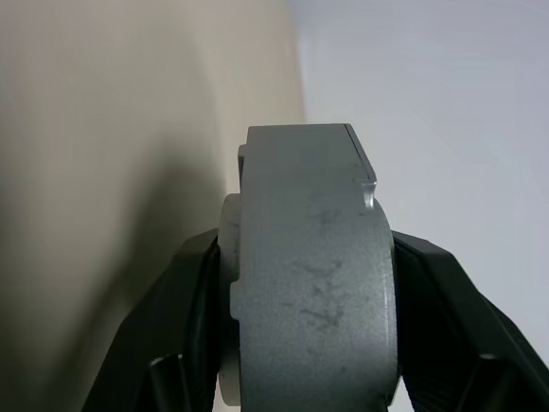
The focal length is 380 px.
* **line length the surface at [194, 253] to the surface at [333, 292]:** 3.1 cm
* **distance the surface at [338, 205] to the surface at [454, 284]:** 2.6 cm
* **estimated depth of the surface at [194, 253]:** 8.1 cm
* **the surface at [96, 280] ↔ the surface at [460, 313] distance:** 7.8 cm
